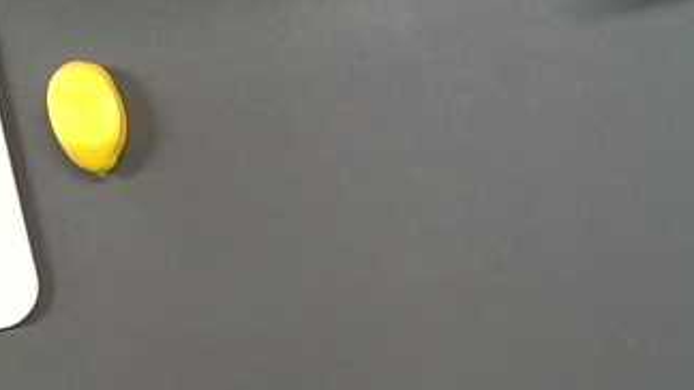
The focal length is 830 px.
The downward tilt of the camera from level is 86 degrees.
